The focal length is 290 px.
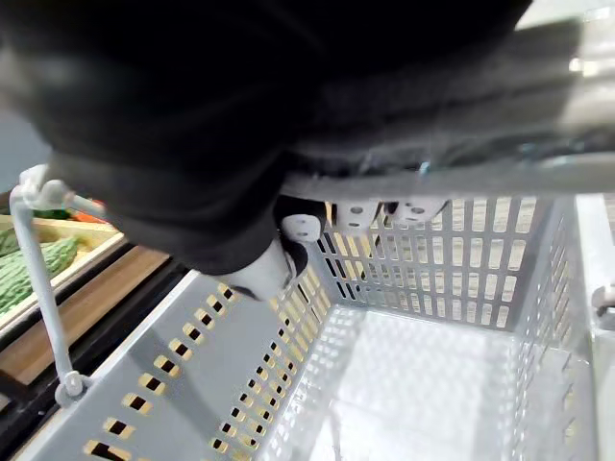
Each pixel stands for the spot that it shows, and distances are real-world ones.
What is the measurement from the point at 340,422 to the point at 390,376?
0.220 feet

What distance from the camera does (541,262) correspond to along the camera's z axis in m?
0.21

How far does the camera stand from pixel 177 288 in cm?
21.7

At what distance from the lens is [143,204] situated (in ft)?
0.20

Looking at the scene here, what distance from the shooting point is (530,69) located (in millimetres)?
48

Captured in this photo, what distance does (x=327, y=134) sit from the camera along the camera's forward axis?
0.211ft

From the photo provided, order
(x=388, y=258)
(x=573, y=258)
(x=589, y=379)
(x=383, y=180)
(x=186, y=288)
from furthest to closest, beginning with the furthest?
(x=388, y=258)
(x=186, y=288)
(x=573, y=258)
(x=589, y=379)
(x=383, y=180)

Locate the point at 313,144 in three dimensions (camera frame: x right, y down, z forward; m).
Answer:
(0.003, -0.022, 0.066)

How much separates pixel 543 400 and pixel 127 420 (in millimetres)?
238

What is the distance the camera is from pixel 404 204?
0.10 metres

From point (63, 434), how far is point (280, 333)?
0.595 ft

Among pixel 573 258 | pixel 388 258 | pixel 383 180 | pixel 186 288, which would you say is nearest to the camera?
pixel 383 180

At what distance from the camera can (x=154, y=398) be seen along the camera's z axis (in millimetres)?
191

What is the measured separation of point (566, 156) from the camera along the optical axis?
48 millimetres

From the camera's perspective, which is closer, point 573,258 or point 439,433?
point 573,258

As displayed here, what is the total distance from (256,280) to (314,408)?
0.855 feet

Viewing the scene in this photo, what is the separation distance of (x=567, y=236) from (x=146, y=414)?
0.886ft

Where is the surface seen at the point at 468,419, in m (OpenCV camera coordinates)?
(0.144, 0.153, 0.249)

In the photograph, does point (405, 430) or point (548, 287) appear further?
point (405, 430)

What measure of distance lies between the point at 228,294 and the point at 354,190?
0.627 feet

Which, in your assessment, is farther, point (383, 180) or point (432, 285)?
point (432, 285)

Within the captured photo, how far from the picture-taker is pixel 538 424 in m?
0.16

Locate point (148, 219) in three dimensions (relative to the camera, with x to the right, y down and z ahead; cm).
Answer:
(-3.4, -0.5, 6.6)
